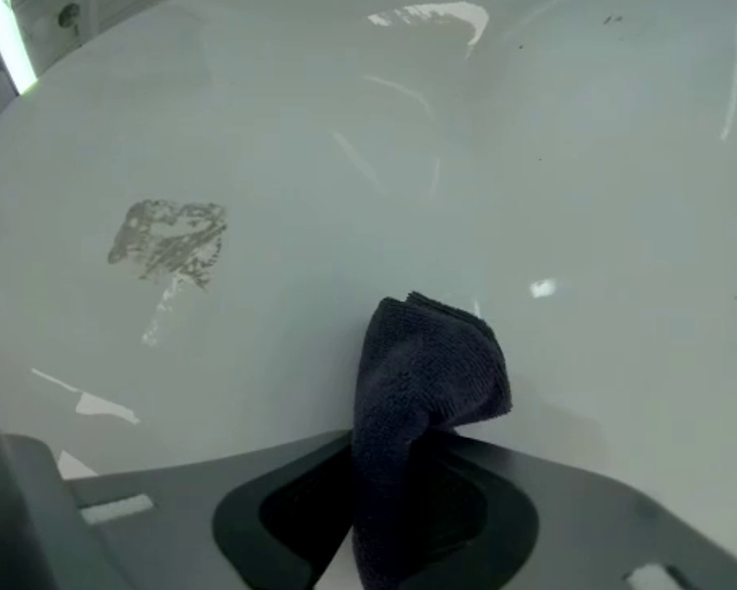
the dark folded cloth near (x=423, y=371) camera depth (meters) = 0.08
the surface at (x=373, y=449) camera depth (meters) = 0.08
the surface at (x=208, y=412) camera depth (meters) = 0.09
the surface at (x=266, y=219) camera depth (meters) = 0.13
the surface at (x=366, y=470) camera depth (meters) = 0.08
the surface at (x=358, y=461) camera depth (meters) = 0.08
